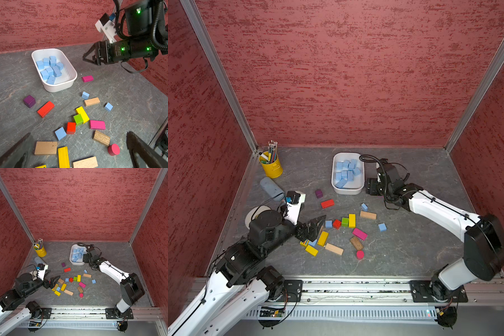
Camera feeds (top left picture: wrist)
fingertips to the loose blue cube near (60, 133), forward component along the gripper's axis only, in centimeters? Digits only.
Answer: 15.1
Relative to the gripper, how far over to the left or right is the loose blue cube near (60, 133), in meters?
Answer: left: 0.066
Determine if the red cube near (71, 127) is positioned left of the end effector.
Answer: Yes
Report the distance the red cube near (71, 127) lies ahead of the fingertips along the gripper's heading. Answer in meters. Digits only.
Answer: 0.162
